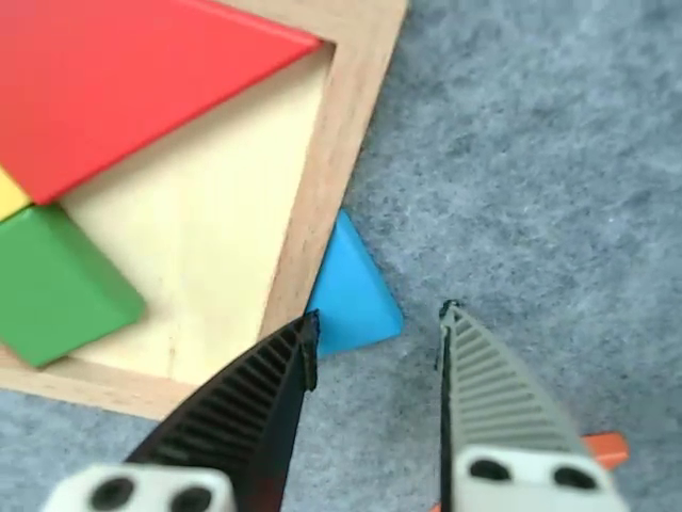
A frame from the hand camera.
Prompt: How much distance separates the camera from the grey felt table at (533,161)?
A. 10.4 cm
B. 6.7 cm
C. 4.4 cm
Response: A.

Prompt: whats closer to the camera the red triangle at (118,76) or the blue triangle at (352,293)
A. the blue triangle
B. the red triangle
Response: B.

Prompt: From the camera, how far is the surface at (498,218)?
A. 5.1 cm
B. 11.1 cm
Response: B.

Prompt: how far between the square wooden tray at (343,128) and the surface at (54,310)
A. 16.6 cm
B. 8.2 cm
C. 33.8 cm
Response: B.

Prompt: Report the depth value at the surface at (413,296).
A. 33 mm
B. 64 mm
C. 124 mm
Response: C.

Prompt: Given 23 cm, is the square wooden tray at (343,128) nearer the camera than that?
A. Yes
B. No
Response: A.

